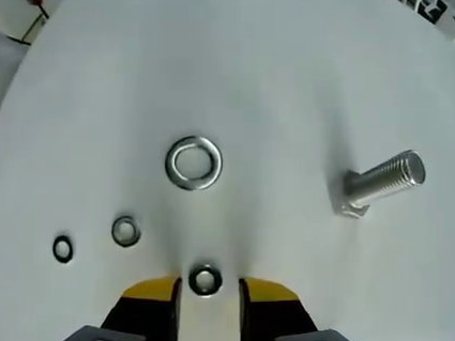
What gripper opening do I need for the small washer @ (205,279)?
1.9 cm
